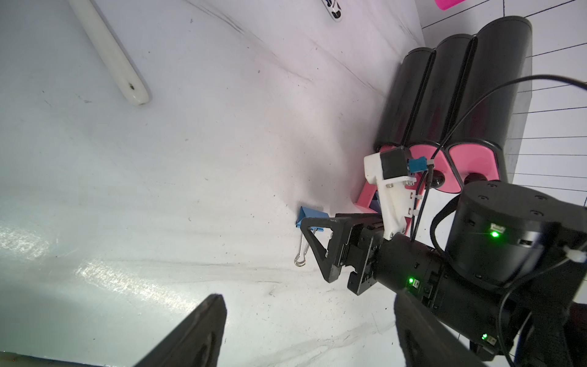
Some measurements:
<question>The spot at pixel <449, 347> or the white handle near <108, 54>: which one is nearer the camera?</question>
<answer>the spot at pixel <449, 347></answer>
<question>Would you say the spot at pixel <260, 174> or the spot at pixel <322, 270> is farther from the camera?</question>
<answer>the spot at pixel <260, 174></answer>
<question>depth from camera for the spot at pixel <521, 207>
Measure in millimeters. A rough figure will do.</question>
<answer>130mm</answer>
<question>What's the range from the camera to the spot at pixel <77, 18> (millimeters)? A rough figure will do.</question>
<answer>147mm</answer>
